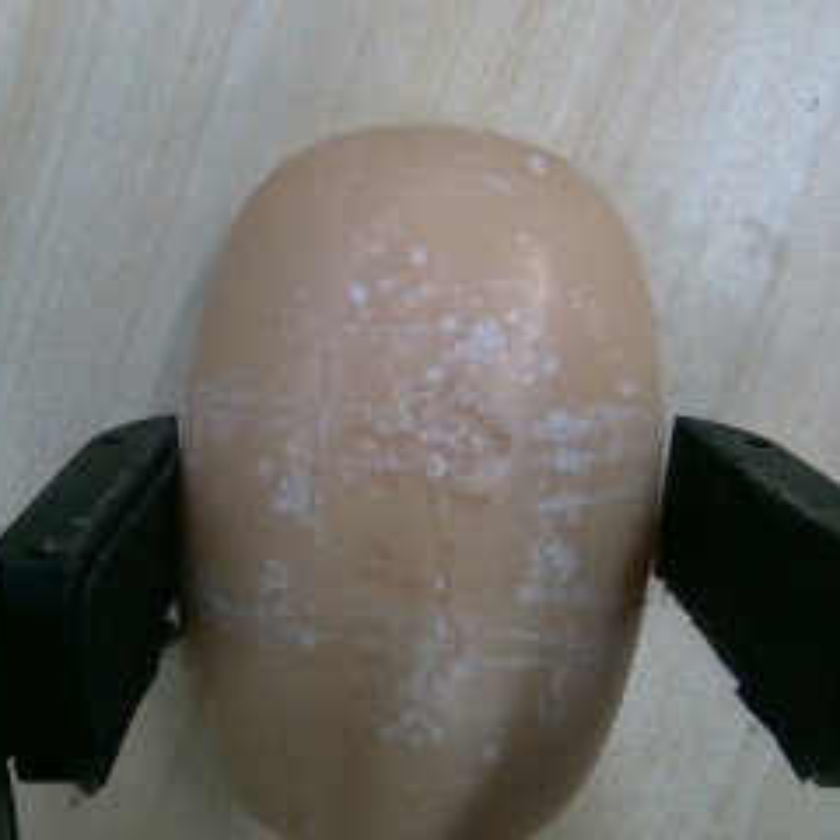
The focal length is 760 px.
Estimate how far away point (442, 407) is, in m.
0.07
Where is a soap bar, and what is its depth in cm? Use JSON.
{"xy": [421, 456], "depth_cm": 7.2}
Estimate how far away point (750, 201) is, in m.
0.11
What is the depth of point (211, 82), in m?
0.11
